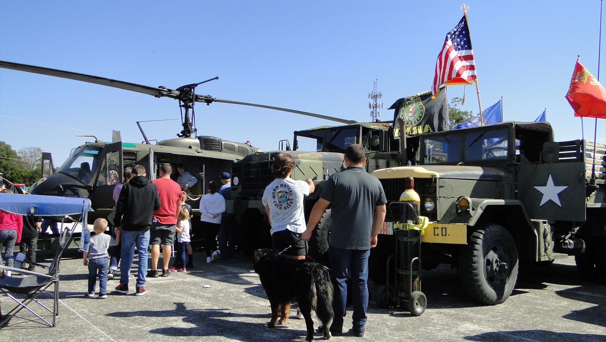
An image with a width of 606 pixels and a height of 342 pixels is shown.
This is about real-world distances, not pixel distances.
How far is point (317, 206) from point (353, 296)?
3.00 feet

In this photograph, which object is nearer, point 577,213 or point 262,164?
point 577,213

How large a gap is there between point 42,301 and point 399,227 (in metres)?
4.39

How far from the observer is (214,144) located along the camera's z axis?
1256 centimetres

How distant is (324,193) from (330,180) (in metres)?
0.14

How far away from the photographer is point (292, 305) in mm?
5578

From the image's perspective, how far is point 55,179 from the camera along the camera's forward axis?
9.84 meters

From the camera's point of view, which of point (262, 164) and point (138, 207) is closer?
point (138, 207)

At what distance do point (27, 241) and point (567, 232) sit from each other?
8.77 m

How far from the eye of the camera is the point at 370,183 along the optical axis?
4.39 m

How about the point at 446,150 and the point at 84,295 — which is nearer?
the point at 84,295

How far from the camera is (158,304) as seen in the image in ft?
17.7

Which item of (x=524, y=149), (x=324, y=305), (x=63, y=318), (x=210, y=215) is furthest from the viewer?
(x=210, y=215)

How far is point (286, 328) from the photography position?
453 centimetres

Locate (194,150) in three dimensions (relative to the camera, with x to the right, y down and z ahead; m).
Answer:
(-2.78, -0.52, 11.80)

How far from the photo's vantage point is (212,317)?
193 inches

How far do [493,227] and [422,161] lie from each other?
85.9 inches

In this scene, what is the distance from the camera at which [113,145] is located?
32.3 feet

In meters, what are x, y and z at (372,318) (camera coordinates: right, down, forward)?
(0.76, 1.61, 5.02)

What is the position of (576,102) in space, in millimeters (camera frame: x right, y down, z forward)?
(4676, -1170, 7840)

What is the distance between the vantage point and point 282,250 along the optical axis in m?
4.85

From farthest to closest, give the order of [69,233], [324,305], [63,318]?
[69,233] → [63,318] → [324,305]

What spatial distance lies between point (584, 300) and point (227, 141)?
930 centimetres
